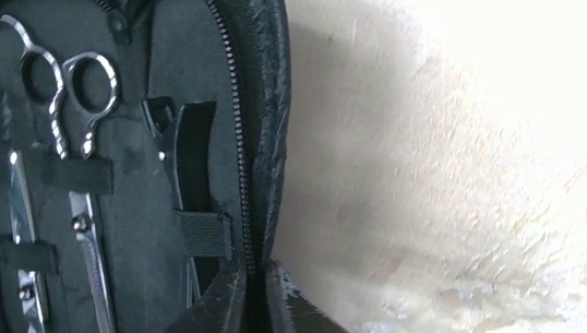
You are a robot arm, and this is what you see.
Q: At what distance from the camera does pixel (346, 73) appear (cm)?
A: about 17.1 cm
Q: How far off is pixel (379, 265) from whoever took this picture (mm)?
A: about 179 mm
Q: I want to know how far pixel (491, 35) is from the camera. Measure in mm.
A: about 154 mm
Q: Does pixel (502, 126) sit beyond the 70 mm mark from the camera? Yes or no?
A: yes
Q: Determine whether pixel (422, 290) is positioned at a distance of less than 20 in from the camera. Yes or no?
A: yes
